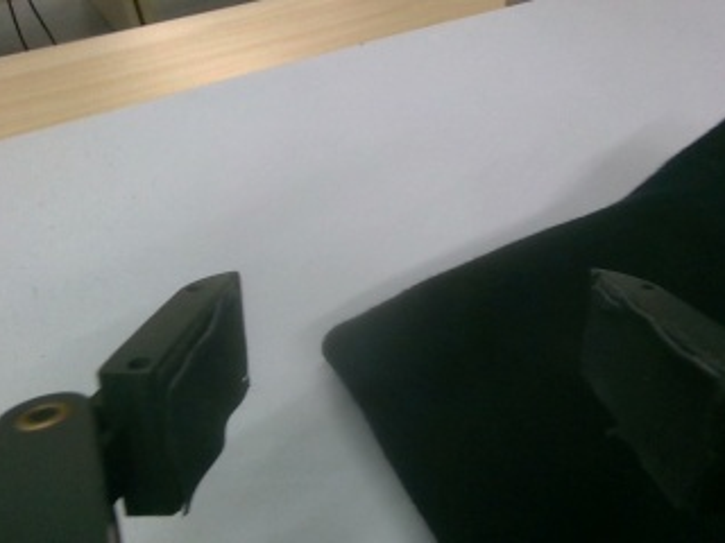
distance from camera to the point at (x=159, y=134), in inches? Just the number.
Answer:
7.9
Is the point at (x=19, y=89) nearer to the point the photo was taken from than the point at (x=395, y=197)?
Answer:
No.
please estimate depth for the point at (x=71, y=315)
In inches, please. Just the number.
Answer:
6.0
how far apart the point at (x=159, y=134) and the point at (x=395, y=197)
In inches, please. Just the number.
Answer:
4.0
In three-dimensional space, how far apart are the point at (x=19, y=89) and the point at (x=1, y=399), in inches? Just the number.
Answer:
7.3
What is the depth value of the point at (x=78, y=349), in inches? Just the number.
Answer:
5.7
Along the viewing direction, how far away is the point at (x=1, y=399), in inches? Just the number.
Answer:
5.3
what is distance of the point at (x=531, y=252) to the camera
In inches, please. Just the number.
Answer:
5.7
